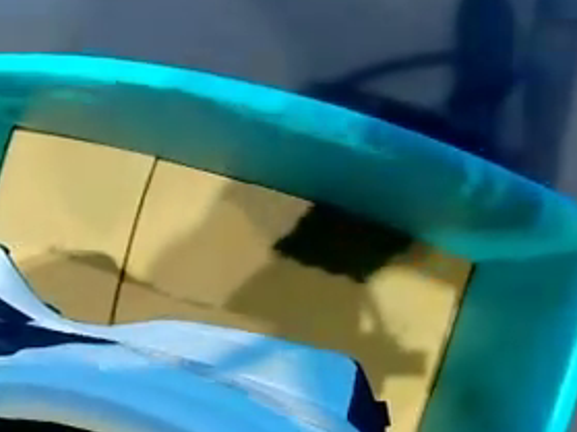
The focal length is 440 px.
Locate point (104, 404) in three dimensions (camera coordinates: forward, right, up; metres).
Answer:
(0.076, -0.039, -0.033)

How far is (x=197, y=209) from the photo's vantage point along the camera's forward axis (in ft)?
0.891

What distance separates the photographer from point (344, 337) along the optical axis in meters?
0.252

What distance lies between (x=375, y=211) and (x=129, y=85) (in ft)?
0.455

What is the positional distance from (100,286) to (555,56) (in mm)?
355

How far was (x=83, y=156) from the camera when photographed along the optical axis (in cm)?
28.7

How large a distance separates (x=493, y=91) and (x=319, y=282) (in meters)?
0.173

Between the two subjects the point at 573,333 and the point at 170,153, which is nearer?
the point at 573,333

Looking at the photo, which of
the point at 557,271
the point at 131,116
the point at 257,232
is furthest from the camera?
the point at 257,232

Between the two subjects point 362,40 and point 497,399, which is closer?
point 497,399

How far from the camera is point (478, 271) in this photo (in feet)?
0.777

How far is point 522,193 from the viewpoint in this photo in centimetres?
12.2

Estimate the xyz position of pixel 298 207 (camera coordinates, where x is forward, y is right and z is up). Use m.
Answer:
(0.265, 0.006, 0.005)

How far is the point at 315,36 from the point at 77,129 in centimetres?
16.4

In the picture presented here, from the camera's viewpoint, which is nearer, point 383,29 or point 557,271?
point 557,271

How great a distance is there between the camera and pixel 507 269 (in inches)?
7.64

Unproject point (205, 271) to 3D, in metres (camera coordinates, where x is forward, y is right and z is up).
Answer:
(0.266, -0.051, -0.032)

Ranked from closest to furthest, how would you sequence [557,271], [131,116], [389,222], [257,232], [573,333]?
[573,333] < [557,271] < [131,116] < [389,222] < [257,232]

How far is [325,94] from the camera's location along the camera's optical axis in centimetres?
27.9

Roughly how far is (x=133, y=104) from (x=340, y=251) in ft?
0.489

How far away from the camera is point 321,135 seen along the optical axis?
0.446ft

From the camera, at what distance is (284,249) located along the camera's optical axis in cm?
26.3

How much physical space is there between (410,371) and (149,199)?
19.8 centimetres
